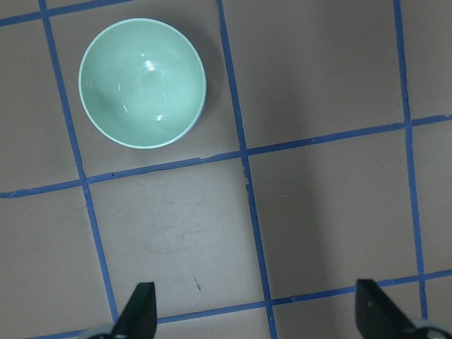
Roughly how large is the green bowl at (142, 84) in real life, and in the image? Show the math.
Physical span ≈ 15.1 cm
Edges: (121, 21), (162, 146)
Span in the image = sqrt((162 - 121)^2 + (146 - 21)^2) = 132 px
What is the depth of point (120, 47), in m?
0.41
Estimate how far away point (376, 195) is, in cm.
48.9
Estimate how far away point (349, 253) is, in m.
0.50
